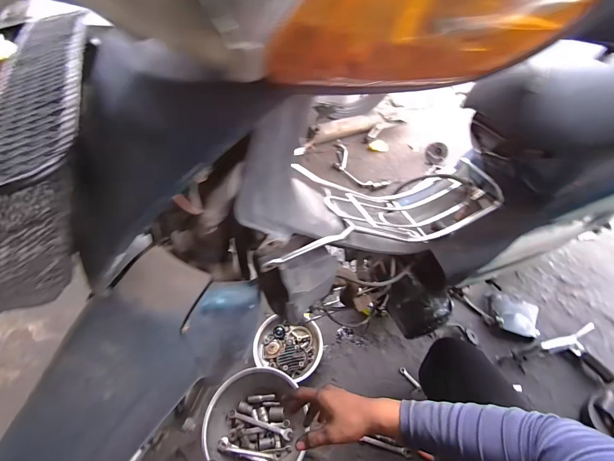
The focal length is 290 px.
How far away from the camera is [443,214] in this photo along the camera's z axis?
21.23 inches

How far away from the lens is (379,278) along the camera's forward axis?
0.588 m

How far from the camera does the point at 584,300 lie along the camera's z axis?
100.4 centimetres

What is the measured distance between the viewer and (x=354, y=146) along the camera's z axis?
1.571 m

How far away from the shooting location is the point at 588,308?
98.8cm

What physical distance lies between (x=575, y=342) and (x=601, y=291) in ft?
1.001

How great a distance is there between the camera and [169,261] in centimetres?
31.7

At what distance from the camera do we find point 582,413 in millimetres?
769

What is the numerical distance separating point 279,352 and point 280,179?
756mm

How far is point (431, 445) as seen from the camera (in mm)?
390

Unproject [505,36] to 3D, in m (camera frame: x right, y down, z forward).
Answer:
(0.076, -0.075, 0.111)

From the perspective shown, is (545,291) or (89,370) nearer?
(89,370)

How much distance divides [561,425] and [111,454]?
1.618 feet

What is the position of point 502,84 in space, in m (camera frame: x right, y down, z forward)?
(0.275, -0.205, 0.404)

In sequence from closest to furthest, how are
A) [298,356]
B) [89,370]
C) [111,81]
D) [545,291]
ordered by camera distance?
[111,81] → [89,370] → [298,356] → [545,291]

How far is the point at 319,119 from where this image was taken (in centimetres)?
143.4

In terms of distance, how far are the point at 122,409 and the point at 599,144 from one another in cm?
72.6

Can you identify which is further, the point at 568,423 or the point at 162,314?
the point at 568,423

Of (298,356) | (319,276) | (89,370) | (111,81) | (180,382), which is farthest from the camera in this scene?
(298,356)

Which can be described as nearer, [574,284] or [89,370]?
[89,370]

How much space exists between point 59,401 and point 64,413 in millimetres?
12

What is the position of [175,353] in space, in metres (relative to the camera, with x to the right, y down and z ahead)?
(-0.137, 0.128, 0.300)

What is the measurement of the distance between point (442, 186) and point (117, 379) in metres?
0.617
